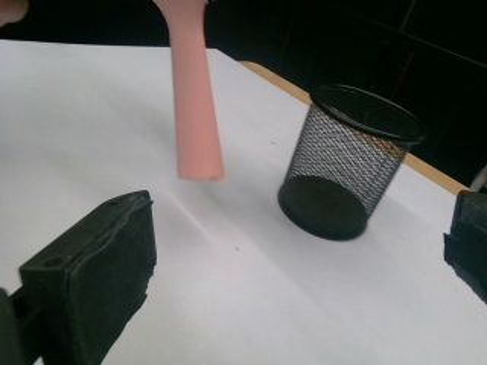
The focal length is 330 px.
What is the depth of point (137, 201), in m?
0.082
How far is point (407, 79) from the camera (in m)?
1.768
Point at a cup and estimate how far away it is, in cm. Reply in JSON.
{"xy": [359, 133], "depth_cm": 21.4}
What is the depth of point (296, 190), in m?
0.264
